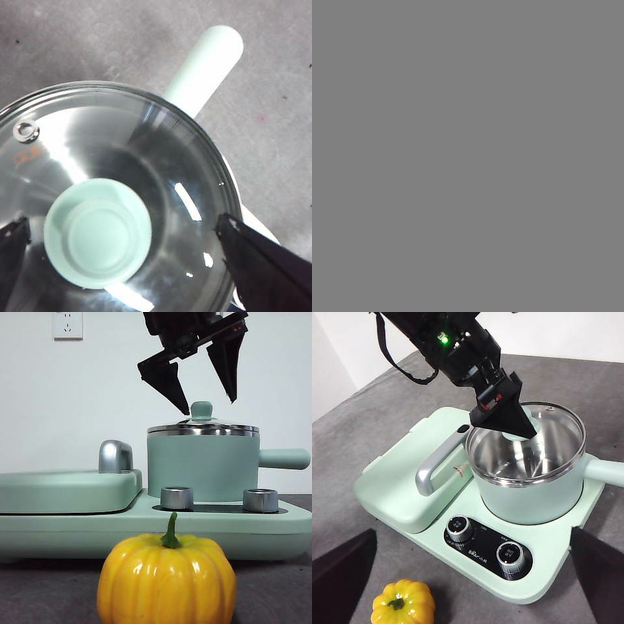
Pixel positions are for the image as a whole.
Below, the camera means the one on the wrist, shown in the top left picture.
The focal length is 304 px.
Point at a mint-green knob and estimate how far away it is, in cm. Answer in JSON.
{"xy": [98, 233], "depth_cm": 11.6}
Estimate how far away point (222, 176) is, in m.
0.167
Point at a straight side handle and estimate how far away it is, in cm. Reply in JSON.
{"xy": [203, 70], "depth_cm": 20.2}
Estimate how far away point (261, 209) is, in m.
0.321
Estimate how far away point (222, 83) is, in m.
0.337
